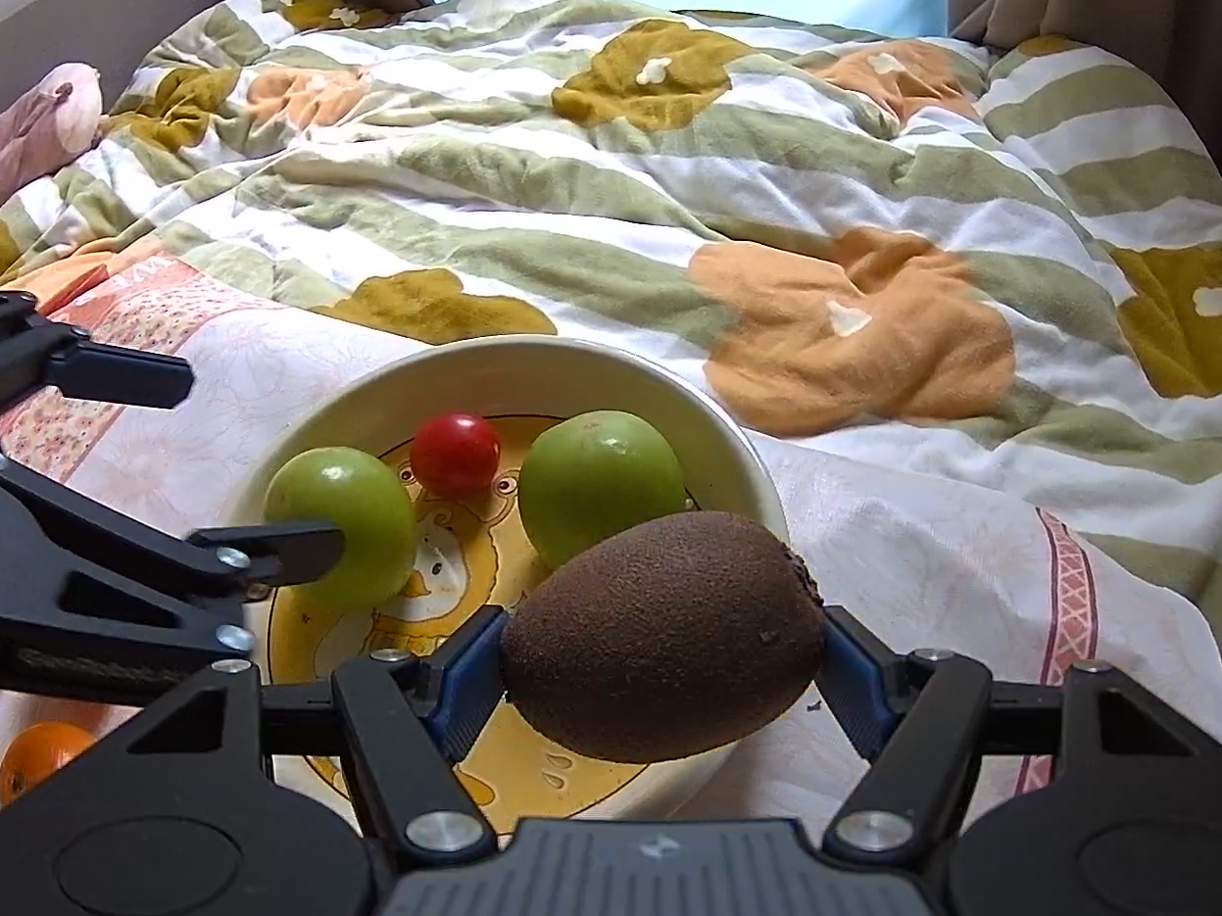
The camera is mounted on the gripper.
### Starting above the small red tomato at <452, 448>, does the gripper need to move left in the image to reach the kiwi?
No

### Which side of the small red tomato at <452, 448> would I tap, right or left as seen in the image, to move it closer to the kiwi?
Left

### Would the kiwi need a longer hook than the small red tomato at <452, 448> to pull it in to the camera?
No

